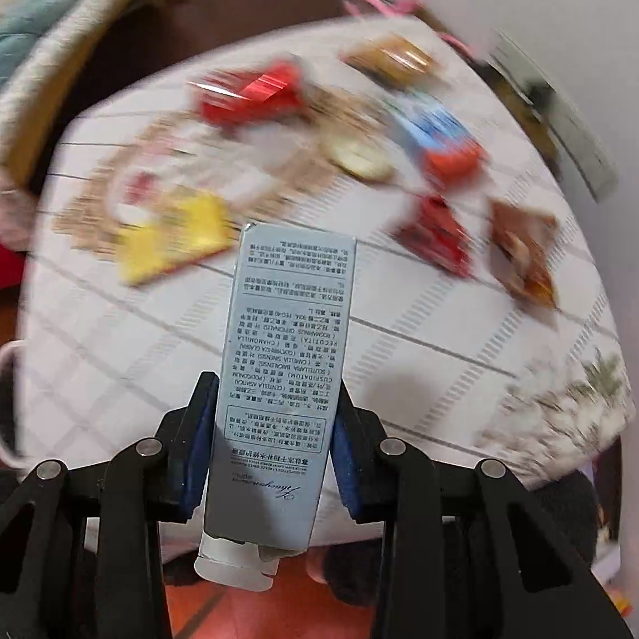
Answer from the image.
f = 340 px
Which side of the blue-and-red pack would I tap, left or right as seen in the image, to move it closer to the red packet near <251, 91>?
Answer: right
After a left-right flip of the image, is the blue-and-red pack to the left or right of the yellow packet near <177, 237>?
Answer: left
